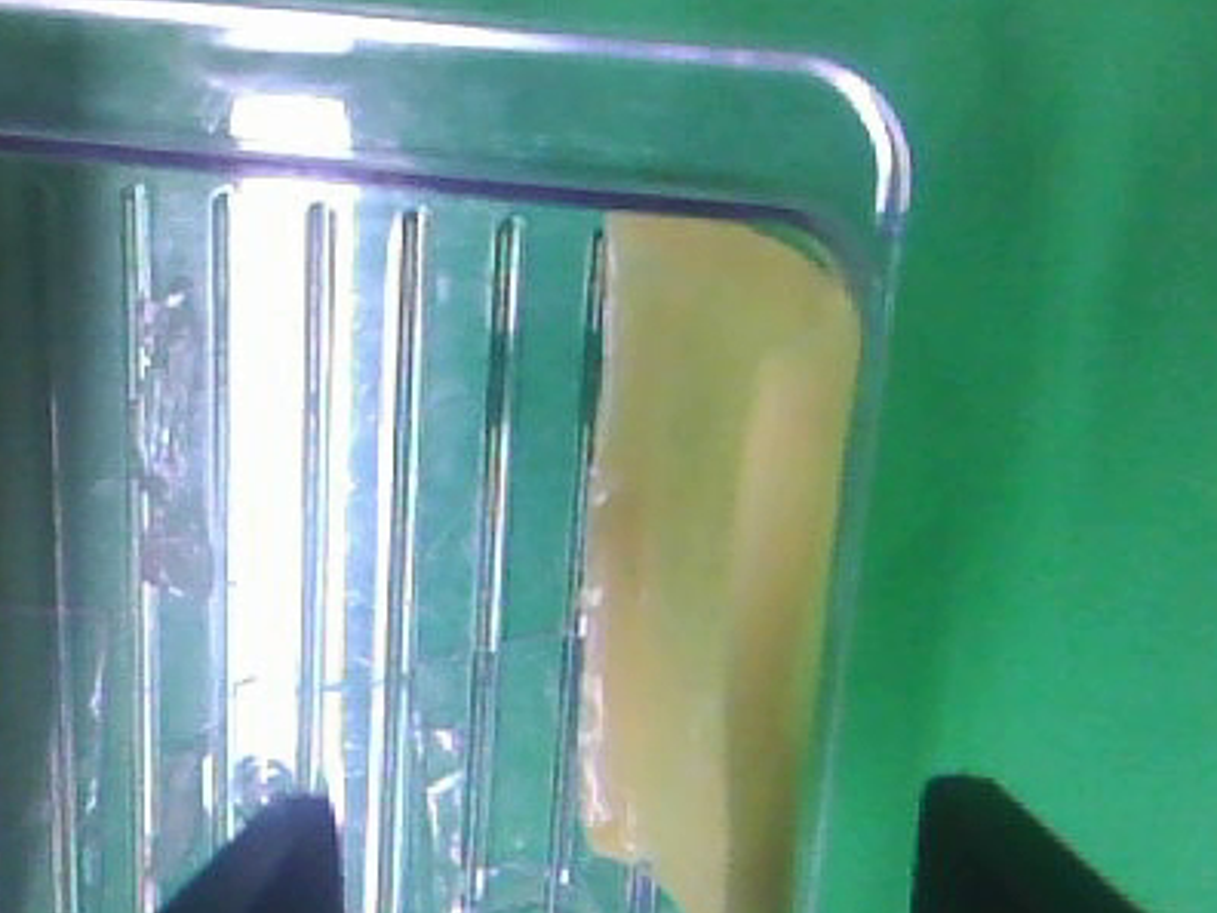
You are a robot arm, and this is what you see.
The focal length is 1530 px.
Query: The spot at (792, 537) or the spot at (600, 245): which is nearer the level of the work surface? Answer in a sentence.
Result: It's the spot at (600, 245).
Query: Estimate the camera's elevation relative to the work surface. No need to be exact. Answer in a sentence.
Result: The camera is at 175 mm.
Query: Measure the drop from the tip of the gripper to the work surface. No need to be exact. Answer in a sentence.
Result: The drop is 70 mm.
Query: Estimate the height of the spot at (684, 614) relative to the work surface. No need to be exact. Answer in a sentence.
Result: Its height is 16 mm.
